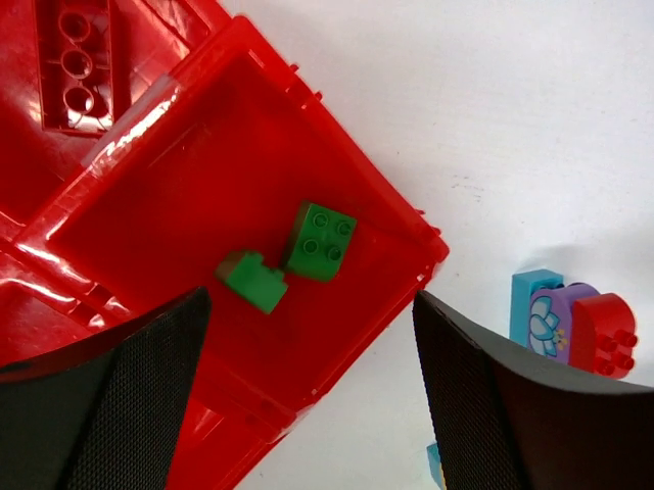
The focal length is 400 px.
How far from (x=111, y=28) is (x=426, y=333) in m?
0.196

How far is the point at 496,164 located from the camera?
284 millimetres

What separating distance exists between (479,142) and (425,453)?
9.81 inches

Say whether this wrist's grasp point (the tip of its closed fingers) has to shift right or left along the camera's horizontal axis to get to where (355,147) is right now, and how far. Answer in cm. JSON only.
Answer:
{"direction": "right", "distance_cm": 1.9}

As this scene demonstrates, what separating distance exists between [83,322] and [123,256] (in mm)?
38

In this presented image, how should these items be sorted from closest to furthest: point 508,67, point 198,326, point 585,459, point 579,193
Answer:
point 585,459 → point 198,326 → point 508,67 → point 579,193

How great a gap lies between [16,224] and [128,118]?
2.22 inches

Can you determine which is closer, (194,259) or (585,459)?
(585,459)

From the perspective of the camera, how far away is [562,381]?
6.7cm

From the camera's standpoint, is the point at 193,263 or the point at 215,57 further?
the point at 193,263

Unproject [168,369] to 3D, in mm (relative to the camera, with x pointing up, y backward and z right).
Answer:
(-34, -112, -44)

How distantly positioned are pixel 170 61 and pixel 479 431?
0.715ft

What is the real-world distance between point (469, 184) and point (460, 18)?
107 mm

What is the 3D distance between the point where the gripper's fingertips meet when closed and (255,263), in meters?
0.072

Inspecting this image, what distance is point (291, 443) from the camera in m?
0.291

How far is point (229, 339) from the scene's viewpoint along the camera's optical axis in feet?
0.686

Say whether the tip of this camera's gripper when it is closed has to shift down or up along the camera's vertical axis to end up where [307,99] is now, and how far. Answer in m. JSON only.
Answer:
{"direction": "up", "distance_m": 0.077}

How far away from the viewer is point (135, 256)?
197mm

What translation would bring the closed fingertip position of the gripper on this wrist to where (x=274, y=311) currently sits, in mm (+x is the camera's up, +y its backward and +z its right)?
(-24, -109, -27)

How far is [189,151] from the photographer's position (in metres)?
0.222

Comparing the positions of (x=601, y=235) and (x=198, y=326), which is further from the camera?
(x=601, y=235)

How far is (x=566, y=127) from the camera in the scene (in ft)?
0.959

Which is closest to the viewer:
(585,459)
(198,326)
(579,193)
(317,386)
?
(585,459)

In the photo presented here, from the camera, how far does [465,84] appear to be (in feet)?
0.866

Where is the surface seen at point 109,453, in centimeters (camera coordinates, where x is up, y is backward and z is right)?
(-4.3, -8.3, -4.5)

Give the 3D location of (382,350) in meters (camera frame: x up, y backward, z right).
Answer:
(-0.076, -0.293, 0.042)

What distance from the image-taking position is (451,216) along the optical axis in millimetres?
284
